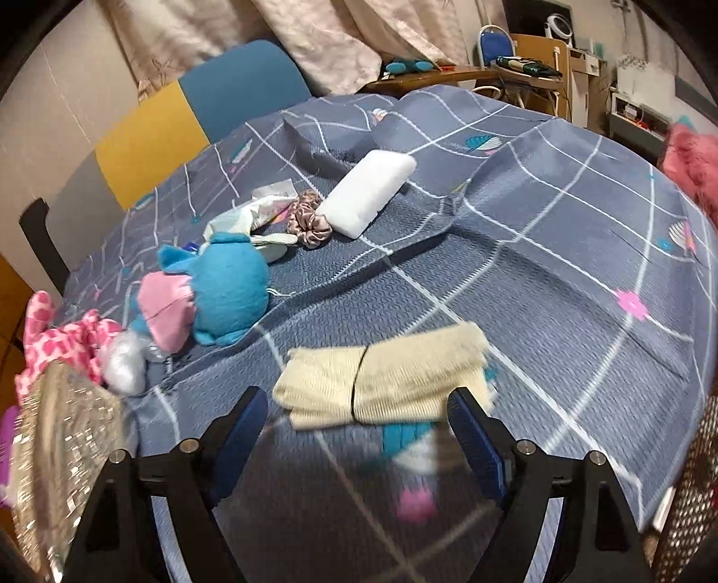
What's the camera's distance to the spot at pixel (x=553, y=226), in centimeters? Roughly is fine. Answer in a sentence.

Relative to the camera, the spot at pixel (x=553, y=226) sits at a depth of 18 centimeters.

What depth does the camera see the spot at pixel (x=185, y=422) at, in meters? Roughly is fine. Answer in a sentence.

From where the picture was taken, the spot at pixel (x=185, y=422) is about 0.16 meters away.

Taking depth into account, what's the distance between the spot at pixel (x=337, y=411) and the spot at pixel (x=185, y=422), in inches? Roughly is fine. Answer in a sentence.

The Euclidean distance from the spot at pixel (x=337, y=411) to the spot at pixel (x=185, y=422) measures 5 inches.

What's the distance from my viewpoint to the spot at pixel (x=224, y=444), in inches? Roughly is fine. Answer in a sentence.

The distance between the lens and the spot at pixel (x=224, y=444) is 3 inches.

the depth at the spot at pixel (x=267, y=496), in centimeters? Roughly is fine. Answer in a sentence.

The camera sees the spot at pixel (x=267, y=496) at a depth of 12 centimeters.

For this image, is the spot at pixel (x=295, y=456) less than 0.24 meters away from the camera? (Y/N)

Y

